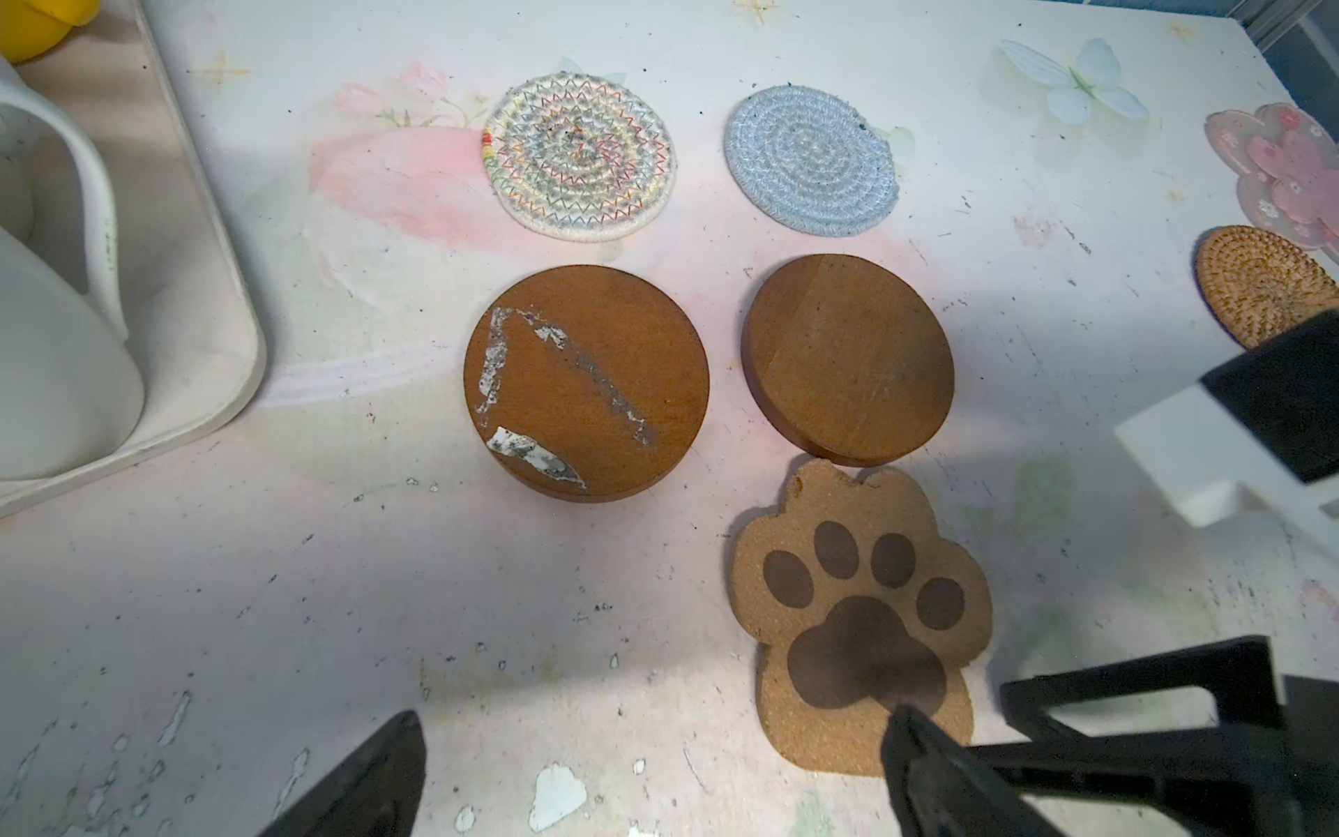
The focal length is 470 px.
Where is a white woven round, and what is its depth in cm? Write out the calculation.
Pixel: (580, 155)
Edges: (482, 137), (674, 178)
Span in pixels = √((674 − 482)² + (178 − 137)²) = 196 px
Real span ≈ 10.4 cm
Distance from the camera = focal length × real span / span in pixels = 470 × 10.4 / 196 = 24.9 cm
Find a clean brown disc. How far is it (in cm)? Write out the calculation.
Pixel: (849, 353)
Edges: (783, 265), (908, 453)
Span in pixels = √((908 − 783)² + (453 − 265)²) = 226 px
Real span ≈ 10.9 cm
Distance from the camera = focal length × real span / span in pixels = 470 × 10.9 / 226 = 22.7 cm
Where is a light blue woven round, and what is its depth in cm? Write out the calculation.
Pixel: (810, 158)
Edges: (746, 98), (874, 226)
Span in pixels = √((874 − 746)² + (226 − 98)²) = 181 px
Real span ≈ 10.8 cm
Distance from the camera = focal length × real span / span in pixels = 470 × 10.8 / 181 = 28.0 cm
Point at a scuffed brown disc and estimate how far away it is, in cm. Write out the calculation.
Pixel: (587, 378)
Edges: (463, 383), (709, 383)
Span in pixels = 709 − 463 = 246 px
Real span ≈ 10.9 cm
Distance from the camera = focal length × real span / span in pixels = 470 × 10.9 / 246 = 20.8 cm
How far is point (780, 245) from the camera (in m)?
0.262
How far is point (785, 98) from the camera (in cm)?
29.4
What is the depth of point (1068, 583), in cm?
22.3
